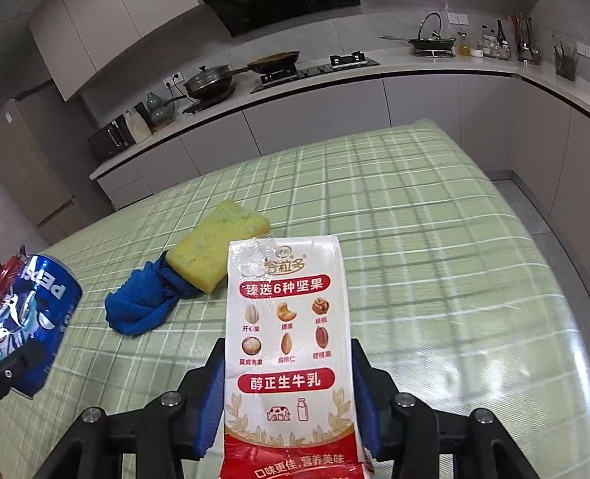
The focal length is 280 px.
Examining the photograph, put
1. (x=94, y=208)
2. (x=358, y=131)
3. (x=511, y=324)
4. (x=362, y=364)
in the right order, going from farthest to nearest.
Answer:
1. (x=94, y=208)
2. (x=358, y=131)
3. (x=511, y=324)
4. (x=362, y=364)

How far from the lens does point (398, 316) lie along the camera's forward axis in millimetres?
187

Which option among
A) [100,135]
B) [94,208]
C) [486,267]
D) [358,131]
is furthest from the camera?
[94,208]

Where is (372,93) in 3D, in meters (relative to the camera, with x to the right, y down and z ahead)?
(0.414, -0.788, 1.299)

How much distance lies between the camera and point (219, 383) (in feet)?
0.28

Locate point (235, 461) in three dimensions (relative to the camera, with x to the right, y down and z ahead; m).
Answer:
(-0.020, 0.075, 0.071)

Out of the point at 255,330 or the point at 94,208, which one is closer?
the point at 255,330

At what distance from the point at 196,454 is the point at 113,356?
0.838 feet

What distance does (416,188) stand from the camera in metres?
0.29

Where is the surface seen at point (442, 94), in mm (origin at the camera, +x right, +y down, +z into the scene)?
(807, -829, 1230)

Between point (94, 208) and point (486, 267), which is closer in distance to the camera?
point (486, 267)

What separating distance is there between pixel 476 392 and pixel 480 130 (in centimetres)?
175.7

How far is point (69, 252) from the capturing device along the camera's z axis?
0.52m

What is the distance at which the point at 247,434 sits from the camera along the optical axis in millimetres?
78

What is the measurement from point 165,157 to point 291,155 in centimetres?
150.8

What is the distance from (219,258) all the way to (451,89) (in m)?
1.59

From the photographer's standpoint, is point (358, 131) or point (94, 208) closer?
point (358, 131)

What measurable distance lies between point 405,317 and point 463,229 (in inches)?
4.38

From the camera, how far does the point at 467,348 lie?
15.0cm

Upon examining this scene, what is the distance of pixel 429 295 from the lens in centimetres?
19.0

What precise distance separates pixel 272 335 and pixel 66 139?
2539 mm

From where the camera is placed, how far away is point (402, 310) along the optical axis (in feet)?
0.62

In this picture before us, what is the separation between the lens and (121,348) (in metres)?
0.24
